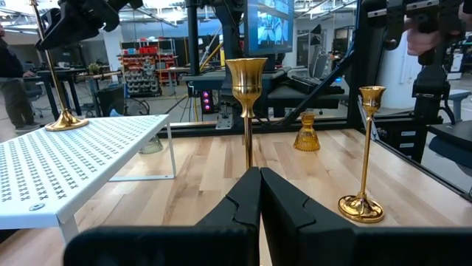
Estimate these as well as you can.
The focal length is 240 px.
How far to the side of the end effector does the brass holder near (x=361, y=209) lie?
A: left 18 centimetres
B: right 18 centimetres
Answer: B: right 18 centimetres
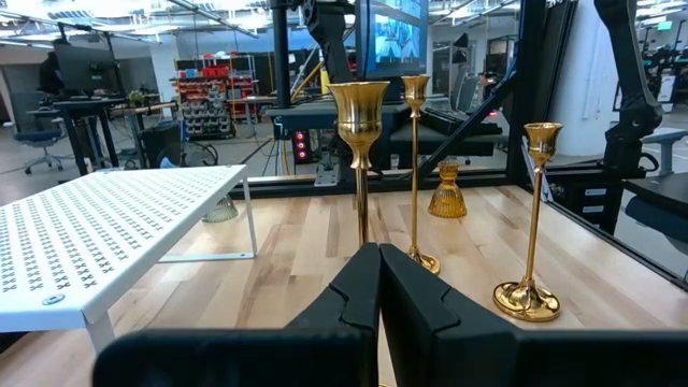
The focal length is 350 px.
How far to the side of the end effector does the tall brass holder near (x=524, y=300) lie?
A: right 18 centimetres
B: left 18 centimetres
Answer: A: right 18 centimetres
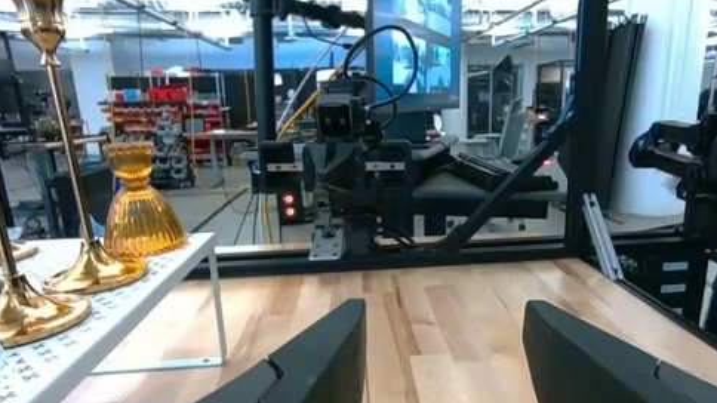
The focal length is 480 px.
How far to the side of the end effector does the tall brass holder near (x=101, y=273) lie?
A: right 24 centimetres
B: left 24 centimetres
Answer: B: left 24 centimetres
